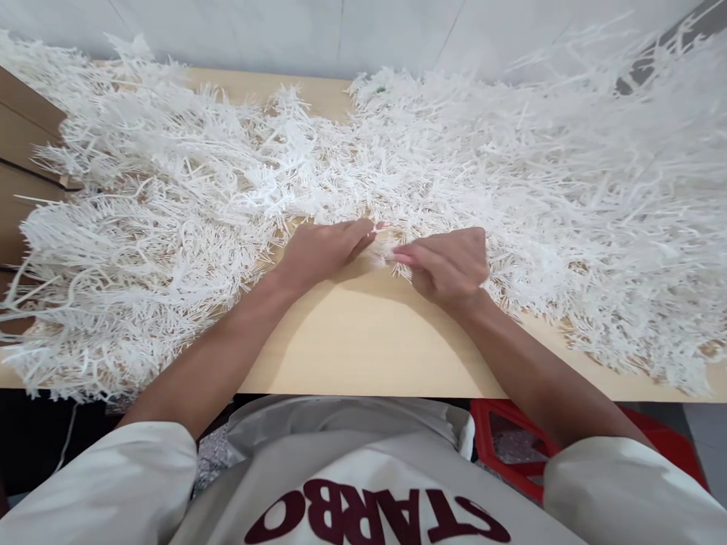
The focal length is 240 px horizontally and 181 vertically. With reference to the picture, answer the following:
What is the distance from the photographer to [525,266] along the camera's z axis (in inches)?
12.89

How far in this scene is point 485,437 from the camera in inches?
35.09

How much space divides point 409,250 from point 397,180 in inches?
7.03

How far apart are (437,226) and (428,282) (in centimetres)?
13.9

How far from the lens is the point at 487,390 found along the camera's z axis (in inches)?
11.99

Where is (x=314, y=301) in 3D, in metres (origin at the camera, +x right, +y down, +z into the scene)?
(-0.061, 0.046, 0.287)

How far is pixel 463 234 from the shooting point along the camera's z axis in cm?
20.3

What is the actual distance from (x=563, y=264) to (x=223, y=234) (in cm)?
43.2

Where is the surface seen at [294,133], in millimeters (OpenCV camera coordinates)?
(-90, -240, 305)

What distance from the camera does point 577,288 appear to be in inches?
13.39

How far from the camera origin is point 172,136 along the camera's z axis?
0.721ft

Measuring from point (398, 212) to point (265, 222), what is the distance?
0.17 metres

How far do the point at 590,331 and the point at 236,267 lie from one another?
0.46 m

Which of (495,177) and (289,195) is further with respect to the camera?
(495,177)

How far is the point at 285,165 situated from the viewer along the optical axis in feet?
0.96

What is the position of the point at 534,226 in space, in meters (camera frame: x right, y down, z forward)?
(0.221, -0.080, 0.344)

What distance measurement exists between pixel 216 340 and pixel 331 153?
344mm

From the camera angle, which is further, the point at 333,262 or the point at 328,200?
the point at 328,200

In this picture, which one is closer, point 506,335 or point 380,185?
point 506,335

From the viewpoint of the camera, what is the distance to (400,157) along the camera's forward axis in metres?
0.33

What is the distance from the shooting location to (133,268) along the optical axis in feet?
0.69
